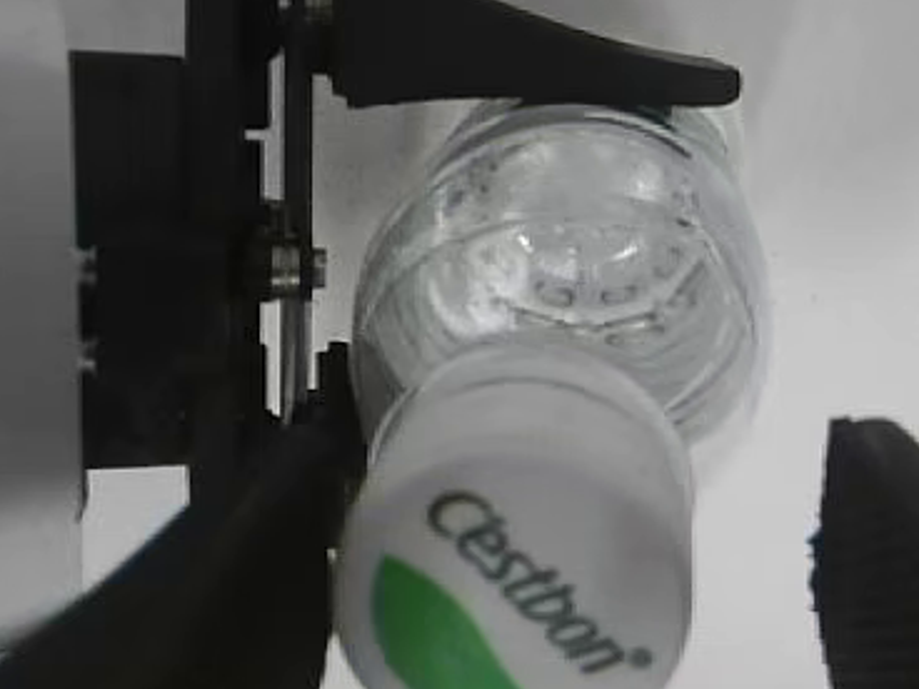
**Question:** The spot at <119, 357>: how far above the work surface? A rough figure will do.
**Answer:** Its height is 106 mm.

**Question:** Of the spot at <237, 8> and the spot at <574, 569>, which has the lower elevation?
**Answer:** The spot at <237, 8> is lower.

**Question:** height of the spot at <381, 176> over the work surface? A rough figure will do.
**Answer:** Its height is 0 mm.

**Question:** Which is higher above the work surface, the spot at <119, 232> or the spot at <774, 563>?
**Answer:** The spot at <119, 232> is higher.

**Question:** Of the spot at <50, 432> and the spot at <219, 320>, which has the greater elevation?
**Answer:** The spot at <50, 432> is higher.

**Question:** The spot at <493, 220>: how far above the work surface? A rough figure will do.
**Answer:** Its height is 105 mm.

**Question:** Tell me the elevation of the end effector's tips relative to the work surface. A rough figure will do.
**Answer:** I'd estimate 152 mm.

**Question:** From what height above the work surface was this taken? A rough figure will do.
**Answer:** It's 259 mm up.

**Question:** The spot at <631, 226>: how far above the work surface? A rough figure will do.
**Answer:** Its height is 102 mm.

